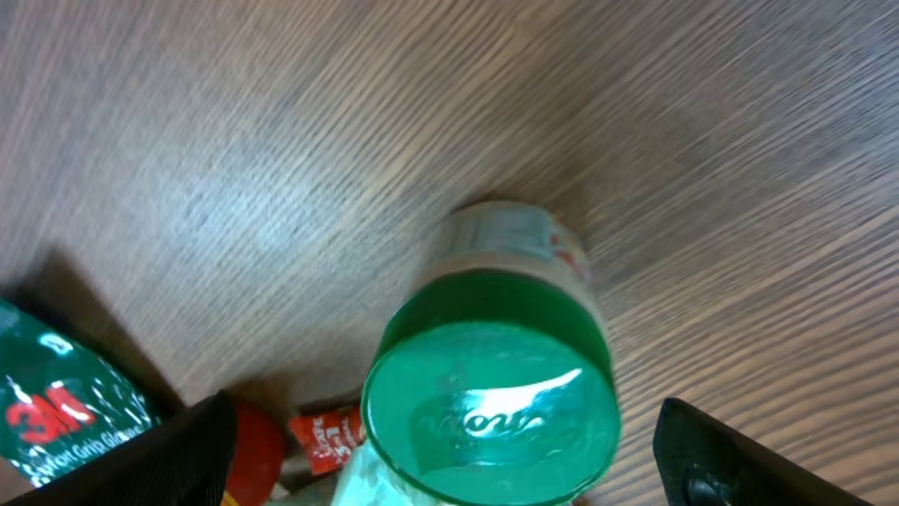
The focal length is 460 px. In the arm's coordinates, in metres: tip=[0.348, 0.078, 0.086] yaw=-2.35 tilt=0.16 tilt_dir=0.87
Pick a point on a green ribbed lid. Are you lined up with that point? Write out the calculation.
Green ribbed lid: at (492, 416)
Spot straight below the gripper: (453, 374)
Error right in the picture ≈ 0.010 m
Error up in the picture ≈ -0.011 m
Picture right, in the arm's axes = (cos(yaw), sin(yaw)) = (cos(-2.35), sin(-2.35)) = (-0.703, -0.711)
Picture up, in the arm's axes = (-sin(yaw), cos(yaw)) = (0.711, -0.703)
Move = error right × picture right + error up × picture up = 0.010 × (-0.703, -0.711) + (-0.011) × (0.711, -0.703) = (-0.015, 0.001) m
New position = tip + move = (0.348, 0.078) + (-0.015, 0.001) = (0.333, 0.079) m
Length of the move = √((-0.015)² + 0.001²) = 0.015 m
Lined up (within 0.02 m)? 0.015 < 0.02, so yes
